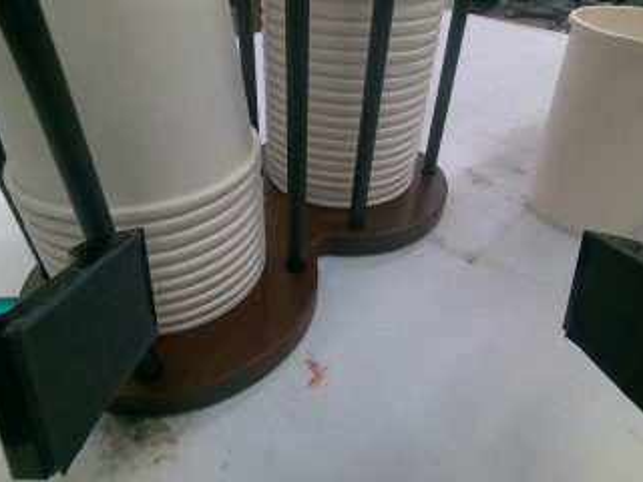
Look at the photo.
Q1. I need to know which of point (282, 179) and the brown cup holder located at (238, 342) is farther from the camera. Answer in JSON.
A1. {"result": "point (282, 179)"}

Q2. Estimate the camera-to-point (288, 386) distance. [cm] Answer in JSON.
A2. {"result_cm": 14.1}

